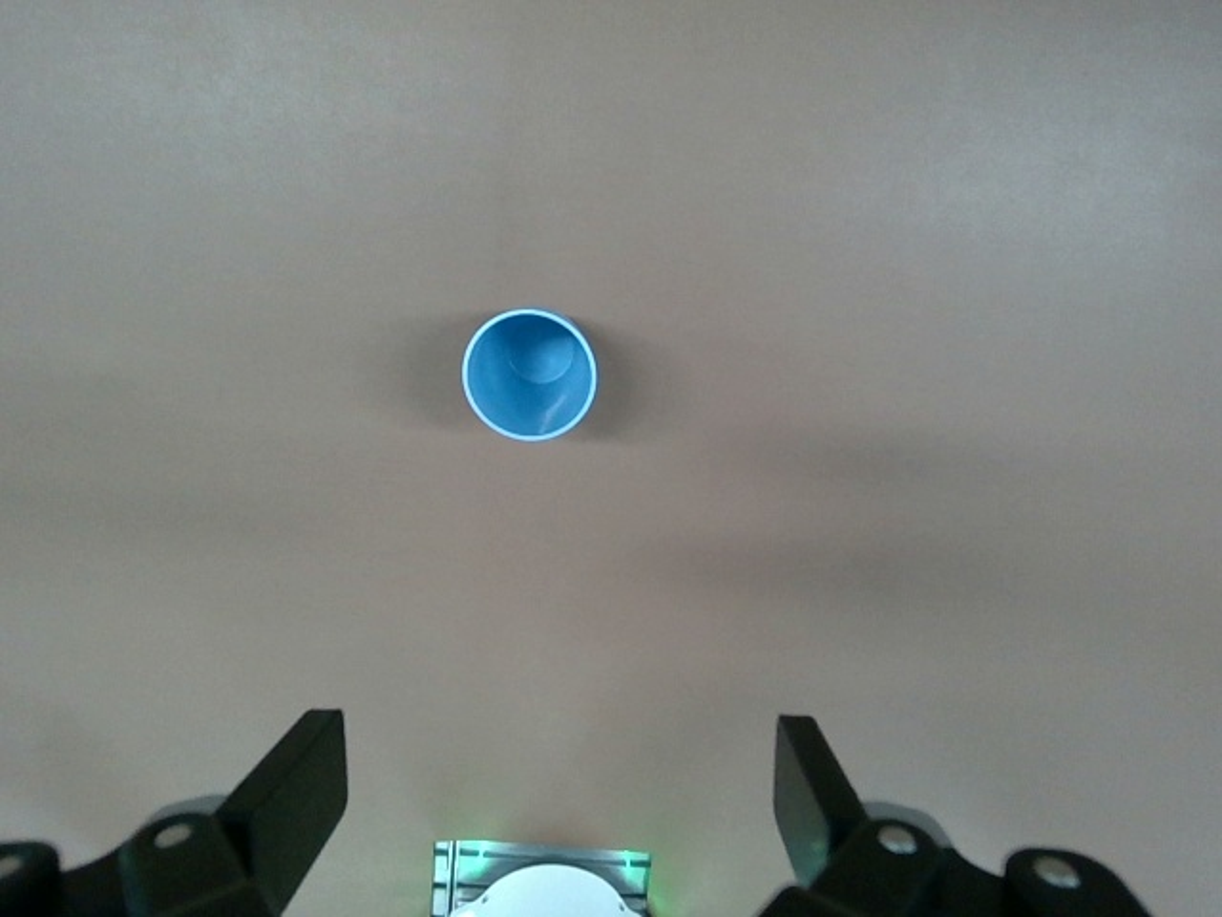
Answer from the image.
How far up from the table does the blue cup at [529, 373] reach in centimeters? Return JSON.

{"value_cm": 7.6}

